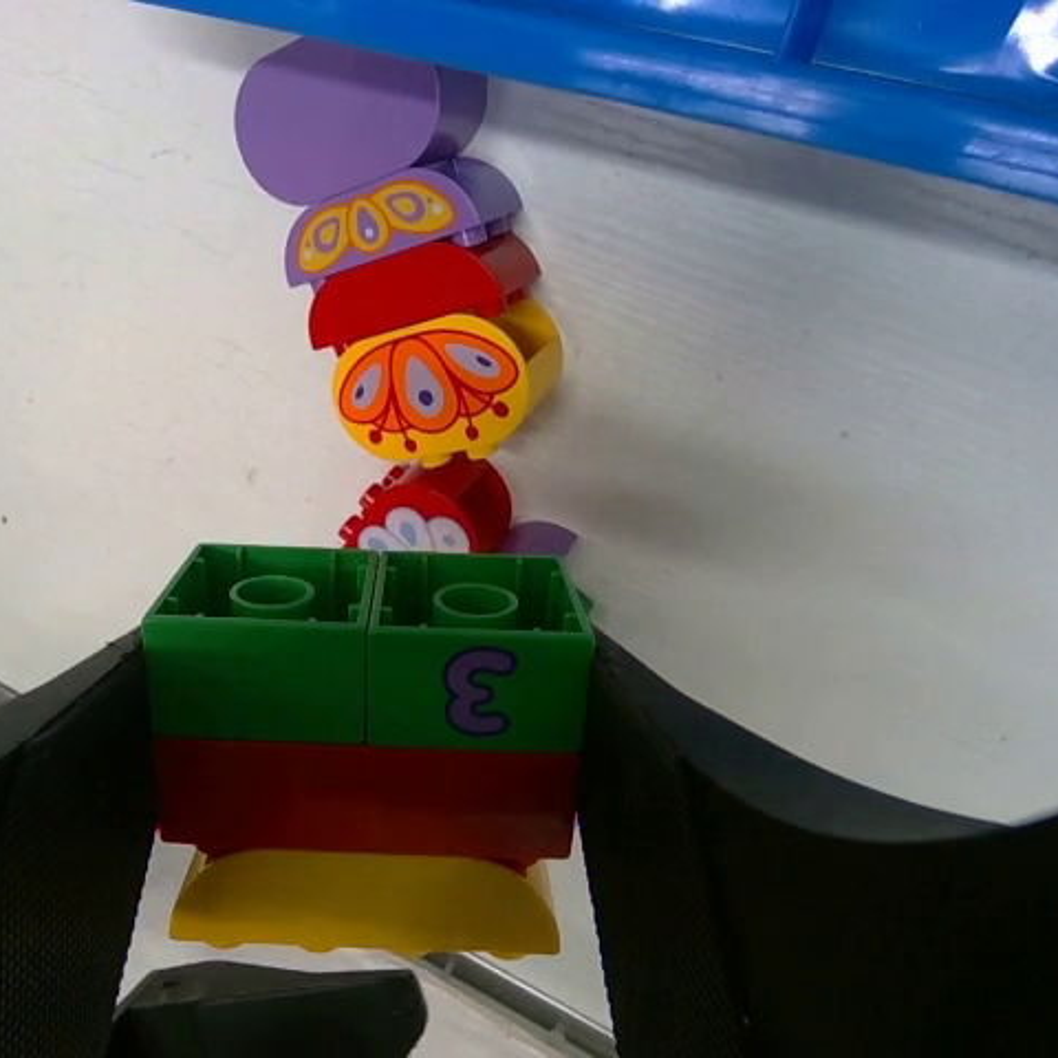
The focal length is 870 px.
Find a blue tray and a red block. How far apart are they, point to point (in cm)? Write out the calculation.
Blue tray: at (995, 109), depth ≈ 12.5 cm
Red block: at (230, 794), depth ≈ 12.9 cm
Difference across the image ≈ 15.1 cm
Depth difference = 12.9 - 12.5 = 0.4 cm
Total distance = sqrt(difference across the image^2 + depth difference^2) = sqrt(15.1^2 + 0.4^2) = 15.1 cm
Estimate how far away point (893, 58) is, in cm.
18.8
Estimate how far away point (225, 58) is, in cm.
26.2
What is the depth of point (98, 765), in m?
0.105
